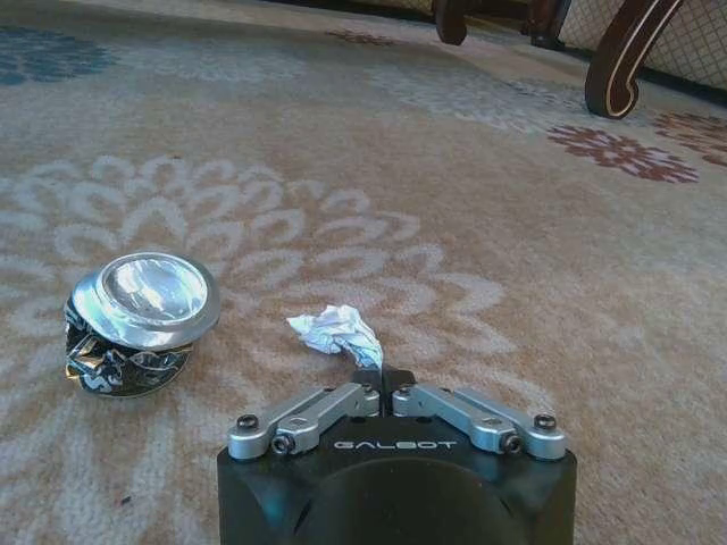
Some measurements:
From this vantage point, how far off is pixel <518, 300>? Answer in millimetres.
It's 313 mm away.
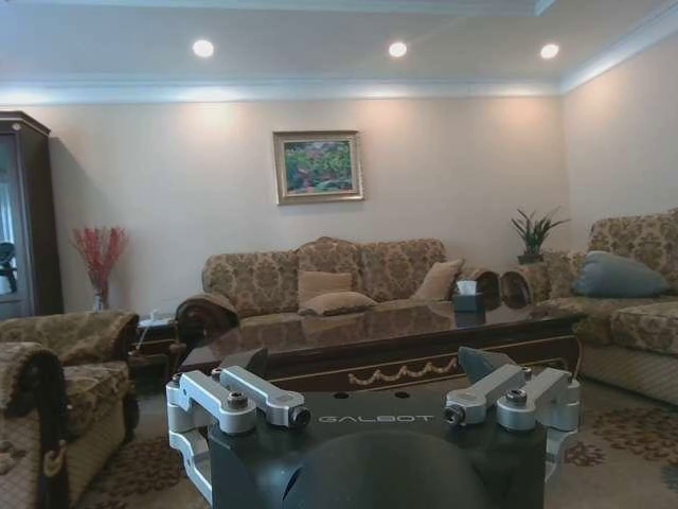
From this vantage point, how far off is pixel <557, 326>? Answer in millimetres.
It's 1830 mm away.
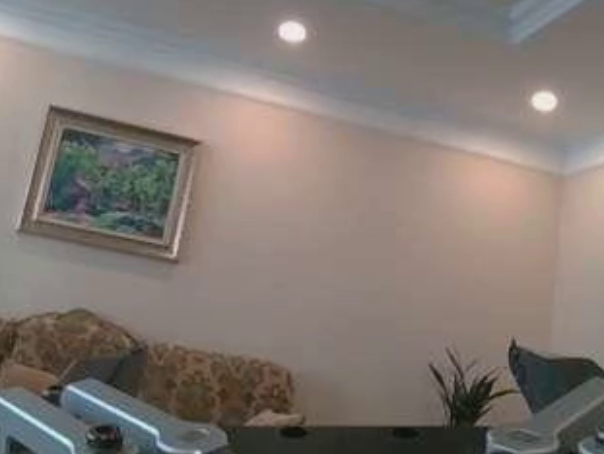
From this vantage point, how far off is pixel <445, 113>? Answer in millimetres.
It's 4485 mm away.
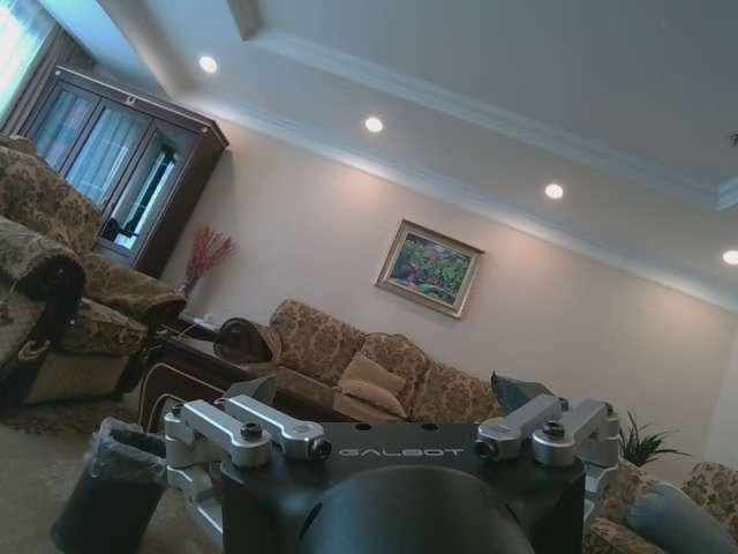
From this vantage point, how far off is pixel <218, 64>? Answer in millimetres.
It's 3828 mm away.
